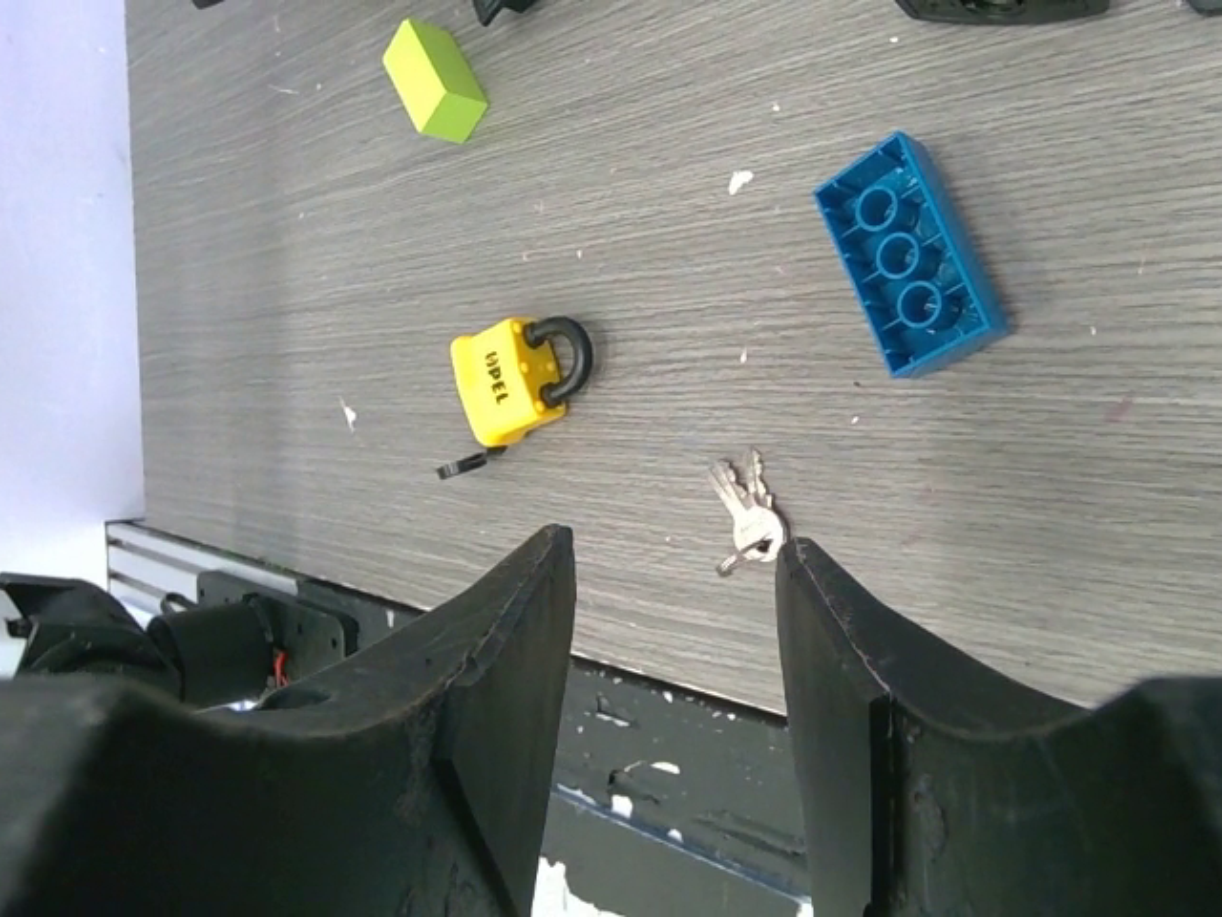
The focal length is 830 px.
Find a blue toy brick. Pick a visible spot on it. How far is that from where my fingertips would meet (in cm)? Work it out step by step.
Where the fingertips would meet: at (673, 555), depth ≈ 14.9 cm
Blue toy brick: at (907, 253), depth ≈ 24.7 cm
Ahead = object depth - fingertip depth = 24.7 - 14.9 = 9.8 cm
Right of the fingertips ≈ 6.8 cm
Down from the fingertips ≈ -7.9 cm
Distance = √(ahead² + right² + down²) = √(9.8² + 6.8² + (-7.9)²) = 14.3 cm
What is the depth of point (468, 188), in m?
0.388
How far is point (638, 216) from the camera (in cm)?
32.5
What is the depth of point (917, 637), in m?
0.097
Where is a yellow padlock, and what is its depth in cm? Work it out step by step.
Position in the image: (514, 386)
Edges: (486, 331), (525, 435)
Span in the image = √((525 - 486)² + (435 - 331)²) = 111 px
Physical span ≈ 4.6 cm
Depth = focal length × physical span / span in the image = 830 × 4.6 / 111 = 34.4 cm
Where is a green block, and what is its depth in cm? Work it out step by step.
Position in the image: (440, 94)
Edges: (402, 98), (465, 63)
Span in the image = √((465 - 402)² + (98 - 63)²) = 72 px
Physical span ≈ 3.3 cm
Depth = focal length × physical span / span in the image = 830 × 3.3 / 72 = 38.0 cm
